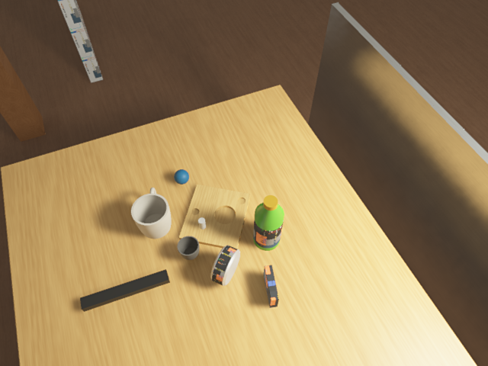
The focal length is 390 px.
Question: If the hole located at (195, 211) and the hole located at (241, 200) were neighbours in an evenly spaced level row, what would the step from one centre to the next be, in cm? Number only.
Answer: 12.0

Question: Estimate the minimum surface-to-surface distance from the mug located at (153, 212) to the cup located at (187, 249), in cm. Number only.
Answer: 5.1

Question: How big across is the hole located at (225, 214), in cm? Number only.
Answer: 5.4

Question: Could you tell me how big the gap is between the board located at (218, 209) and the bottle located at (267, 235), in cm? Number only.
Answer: 3.0

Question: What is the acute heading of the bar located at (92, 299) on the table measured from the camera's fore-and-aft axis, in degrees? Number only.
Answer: 70

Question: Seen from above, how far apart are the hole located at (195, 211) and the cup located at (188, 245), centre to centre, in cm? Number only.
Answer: 10.9

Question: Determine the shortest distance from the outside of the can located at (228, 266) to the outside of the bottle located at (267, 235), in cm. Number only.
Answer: 5.2

